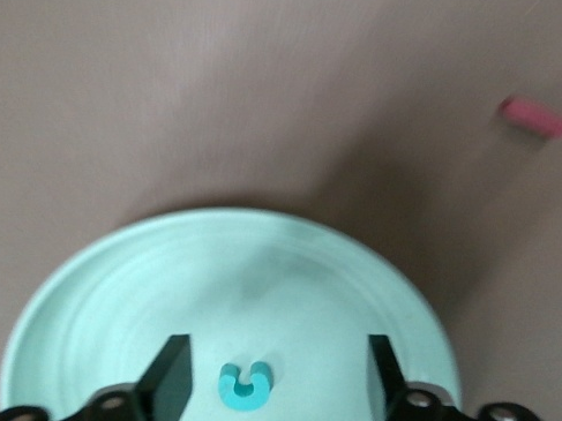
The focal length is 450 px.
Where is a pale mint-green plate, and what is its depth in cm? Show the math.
Pixel: (276, 290)
Opposite edges: (12, 333), (443, 333)
Span in the image = 443 - 12 = 431 px
Physical span ≈ 17.5 cm
Distance from the camera = focal length × physical span / span in the image = 450 × 17.5 / 431 = 18.3 cm
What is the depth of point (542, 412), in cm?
22.4
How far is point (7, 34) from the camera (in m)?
0.17
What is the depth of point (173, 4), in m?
0.17
